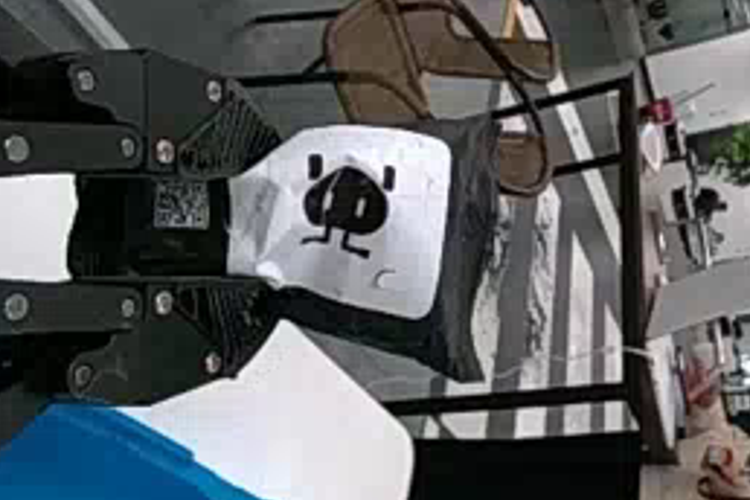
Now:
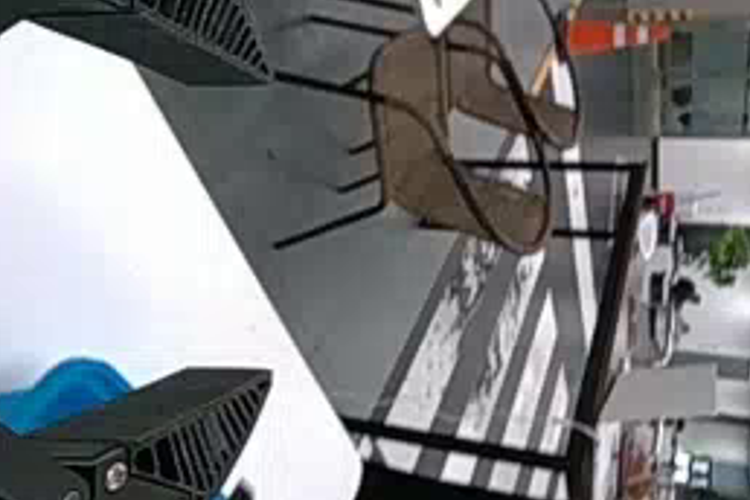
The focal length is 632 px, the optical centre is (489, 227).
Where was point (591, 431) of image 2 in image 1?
[642, 350]
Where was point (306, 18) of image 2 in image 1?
[253, 21]
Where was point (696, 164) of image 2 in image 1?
[687, 72]
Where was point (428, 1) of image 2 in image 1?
out of view
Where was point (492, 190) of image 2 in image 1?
[486, 143]
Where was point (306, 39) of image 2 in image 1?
[259, 42]
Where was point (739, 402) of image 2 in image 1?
out of view
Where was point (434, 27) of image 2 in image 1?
out of view
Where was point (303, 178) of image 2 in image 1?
hidden
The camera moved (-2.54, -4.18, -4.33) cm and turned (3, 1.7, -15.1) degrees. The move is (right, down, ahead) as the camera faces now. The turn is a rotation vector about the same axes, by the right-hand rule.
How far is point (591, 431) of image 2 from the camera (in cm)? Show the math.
In image 1: (642, 350)
Lens distortion: small
Corrected for the turn = (642, 350) rotated by (-3, -1.7, 15.1) degrees = (583, 417)
Shift in y = 417 - 431 = -14 px
Pixels from centre = 417 - 227 = 190 px
Depth = (focal length * move down - pixels from centre * move ahead) / shift = (632 * (-4.18) - 190 * (-4.33)) / (-14) = (-2641.76 - (-822.7)) / (-14) = -1819.06 / (-14) = 129.9 cm
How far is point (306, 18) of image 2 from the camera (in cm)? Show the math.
In image 1: (253, 21)
Lens distortion: small
Corrected for the turn = (253, 21) rotated by (-3, -1.7, 15.1) degrees = (293, -1)
Shift in y = -1 - 18 = -19 px
Pixels from centre = -1 - 227 = -228 px
Depth = (focal length * move down - pixels from centre * move ahead) / shift = (632 * (-4.18) - (-228) * (-4.33)) / (-19) = (-2641.76 - 987.24) / (-19) = -3629 / (-19) = 191.0 cm
